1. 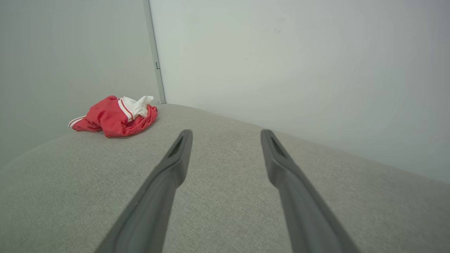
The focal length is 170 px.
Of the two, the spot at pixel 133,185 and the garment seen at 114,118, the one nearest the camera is the spot at pixel 133,185.
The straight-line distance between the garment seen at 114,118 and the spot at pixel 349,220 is 514 mm.
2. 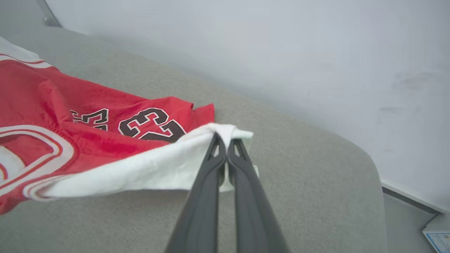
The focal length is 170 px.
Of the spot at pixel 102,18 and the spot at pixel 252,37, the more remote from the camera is the spot at pixel 102,18.
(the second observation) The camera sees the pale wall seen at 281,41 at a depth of 447 mm.
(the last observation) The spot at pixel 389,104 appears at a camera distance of 452 mm.
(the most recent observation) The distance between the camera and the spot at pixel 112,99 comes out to 337 mm.
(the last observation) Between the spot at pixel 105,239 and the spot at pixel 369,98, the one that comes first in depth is the spot at pixel 105,239.
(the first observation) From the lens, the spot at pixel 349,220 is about 220 mm away.
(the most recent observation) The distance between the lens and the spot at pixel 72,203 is 249 mm.
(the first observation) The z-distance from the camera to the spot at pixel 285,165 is 77 mm.
